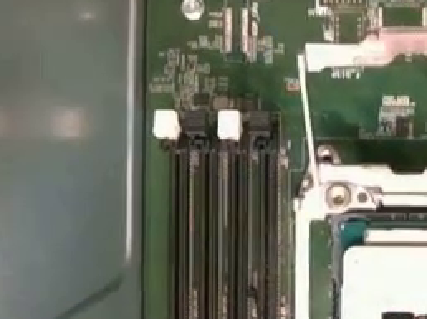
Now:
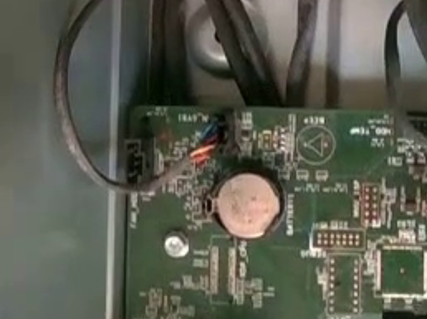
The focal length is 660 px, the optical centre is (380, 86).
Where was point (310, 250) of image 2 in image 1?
[316, 9]
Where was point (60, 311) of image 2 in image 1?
[89, 27]
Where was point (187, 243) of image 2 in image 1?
[203, 5]
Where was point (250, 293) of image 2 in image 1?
[262, 50]
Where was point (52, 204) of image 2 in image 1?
out of view
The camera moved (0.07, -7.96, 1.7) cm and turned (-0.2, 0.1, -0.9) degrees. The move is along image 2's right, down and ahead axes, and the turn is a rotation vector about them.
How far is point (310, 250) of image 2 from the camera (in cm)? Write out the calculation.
In image 1: (316, 9)
Lens distortion: small
Without the rotation = (316, 9) rotated by (0.2, -0.1, 0.9) degrees = (316, 6)
Parallax in y = 6 − 250 = -244 px
Pixels from centre = 6 − 86 = -80 px
Depth = (focal length × move down − pixels from centre × move ahead) / parallax = (660 × (-7.96) − (-80) × 1.7) / (-244) = (-5253.6 − (-136)) / (-244) = -5117.6 / (-244) = 21.0 cm
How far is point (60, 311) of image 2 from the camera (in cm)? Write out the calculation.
In image 1: (89, 27)
Lens distortion: small
Without the rotation = (89, 27) rotated by (0.2, -0.1, 0.9) degrees = (89, 20)
Parallax in y = 20 − 311 = -291 px
Pixels from centre = 20 − 86 = -66 px
Depth = (focal length × move down − pixels from centre × move ahead) / parallax = (660 × (-7.96) − (-66) × 1.7) / (-291) = (-5253.6 − (-112.2)) / (-291) = -5141.4 / (-291) = 17.7 cm
